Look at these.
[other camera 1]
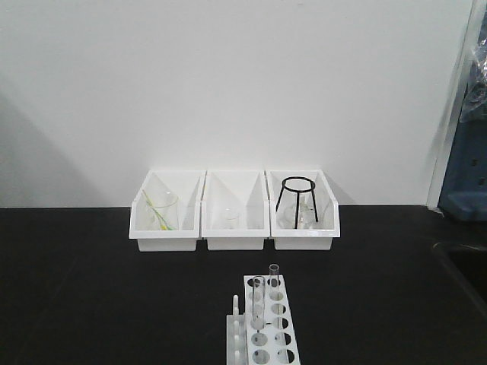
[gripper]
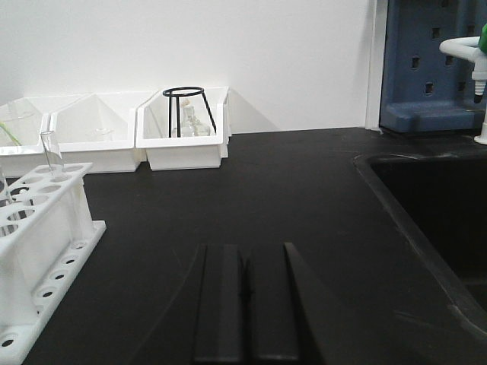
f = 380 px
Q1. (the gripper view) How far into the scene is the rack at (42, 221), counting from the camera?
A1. 14.8 in

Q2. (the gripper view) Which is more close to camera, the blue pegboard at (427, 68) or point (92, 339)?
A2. Point (92, 339)

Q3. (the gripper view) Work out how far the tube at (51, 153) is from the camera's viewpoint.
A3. 16.7 in

